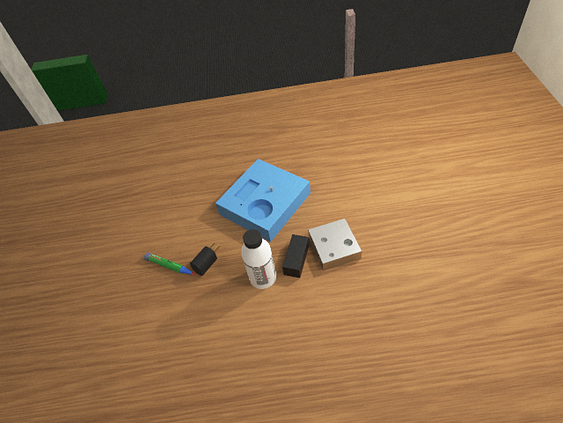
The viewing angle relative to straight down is 39°.
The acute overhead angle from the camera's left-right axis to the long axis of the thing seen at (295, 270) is 75°.
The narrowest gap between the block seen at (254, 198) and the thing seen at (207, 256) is 7 cm.
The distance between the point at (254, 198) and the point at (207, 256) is 15 cm.
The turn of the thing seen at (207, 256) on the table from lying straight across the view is 56°.
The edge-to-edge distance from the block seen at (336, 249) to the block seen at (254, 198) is 6 cm.
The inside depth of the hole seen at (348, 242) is 1 cm.
